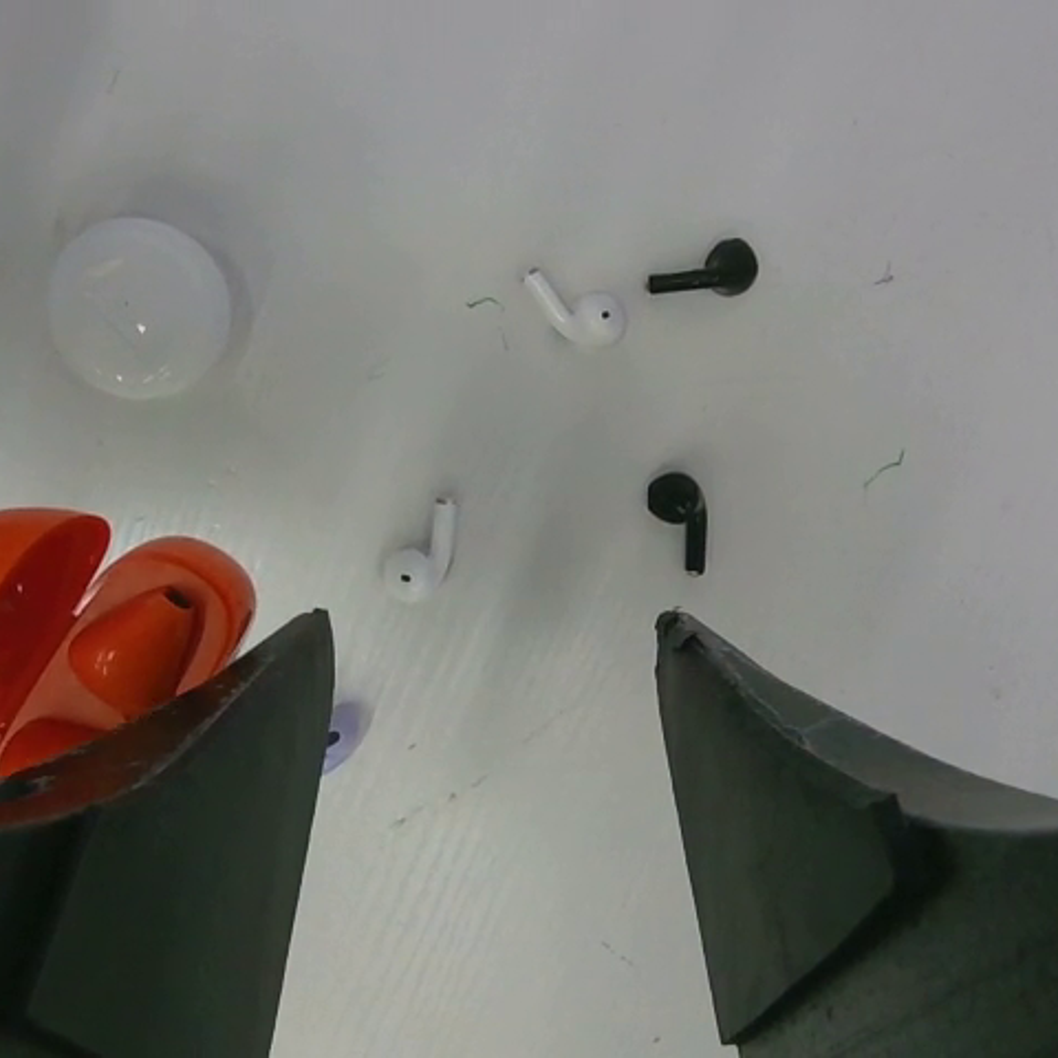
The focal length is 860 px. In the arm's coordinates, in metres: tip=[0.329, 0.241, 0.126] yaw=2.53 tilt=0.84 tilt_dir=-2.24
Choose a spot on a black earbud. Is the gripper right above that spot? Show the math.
Black earbud: at (673, 497)
Where the gripper would land: (473, 567)
Error right in the image ≈ 0.060 m
Error up in the image ≈ 0.021 m
Image right, in the arm's axes = (cos(yaw), sin(yaw)) = (cos(2.53), sin(2.53)) = (-0.819, 0.574)
Image up, in the arm's axes = (-sin(yaw), cos(yaw)) = (-0.574, -0.819)
Move = error right × image right + error up × image up = 0.060 × (-0.819, 0.574) + 0.021 × (-0.574, -0.819) = (-0.061, 0.017) m
Goal = tip + move = (0.329, 0.241) + (-0.061, 0.017) = (0.268, 0.258) m
Length of the move = √((-0.061)² + 0.017²) = 0.063 m
Lined up (within 0.02 m)? 0.063 ≥ 0.02, so no
